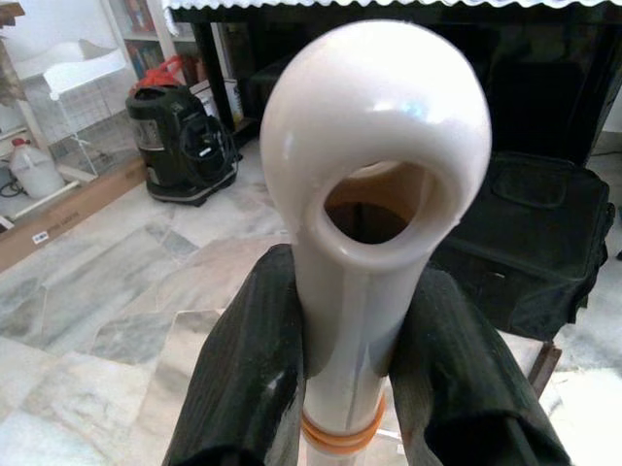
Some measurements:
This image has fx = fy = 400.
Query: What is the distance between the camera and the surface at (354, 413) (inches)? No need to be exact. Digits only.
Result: 4
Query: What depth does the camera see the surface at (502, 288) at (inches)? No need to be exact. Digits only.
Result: 35
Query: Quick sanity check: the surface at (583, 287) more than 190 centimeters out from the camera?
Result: No
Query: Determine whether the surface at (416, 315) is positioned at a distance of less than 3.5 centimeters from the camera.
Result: No
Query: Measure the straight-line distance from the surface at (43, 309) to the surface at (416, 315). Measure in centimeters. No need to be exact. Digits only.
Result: 133
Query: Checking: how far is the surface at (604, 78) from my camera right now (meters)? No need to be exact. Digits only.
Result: 1.11
